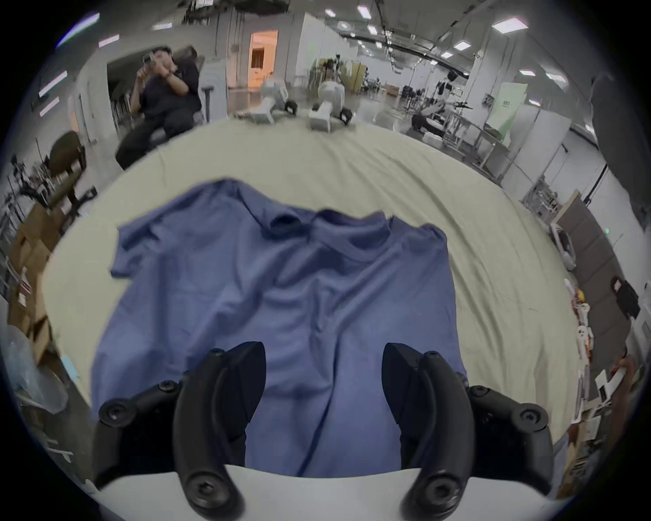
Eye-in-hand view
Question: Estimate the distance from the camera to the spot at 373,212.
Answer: ~27.7 cm

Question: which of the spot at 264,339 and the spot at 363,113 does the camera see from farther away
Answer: the spot at 363,113

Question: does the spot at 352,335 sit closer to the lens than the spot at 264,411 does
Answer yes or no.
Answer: no

